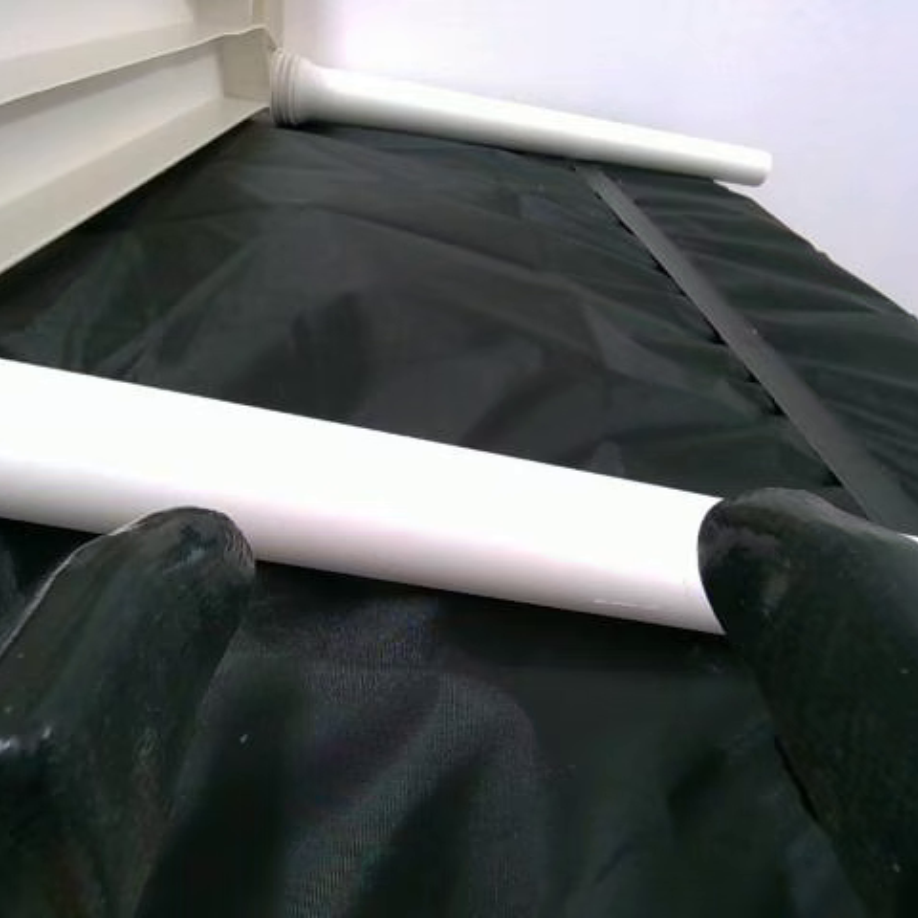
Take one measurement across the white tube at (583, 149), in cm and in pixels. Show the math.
True span ≈ 37.1 cm
Endpoints: (271, 85), (754, 185)
Span in pixels = √((754 − 271)² + (185 − 85)²) = 493 px
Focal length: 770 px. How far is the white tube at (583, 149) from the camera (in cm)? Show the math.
Distance from the camera = focal length × true span ÷ span in pixels = 770 × 37.1 ÷ 493 = 57.9 cm
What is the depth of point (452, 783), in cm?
12.8
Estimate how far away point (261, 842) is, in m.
0.116
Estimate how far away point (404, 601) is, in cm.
15.7
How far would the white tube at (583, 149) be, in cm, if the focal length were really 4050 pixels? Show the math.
Distance from the camera = focal length × true span ÷ span in pixels = 4050 × 37.1 ÷ 493 = 304.8 cm
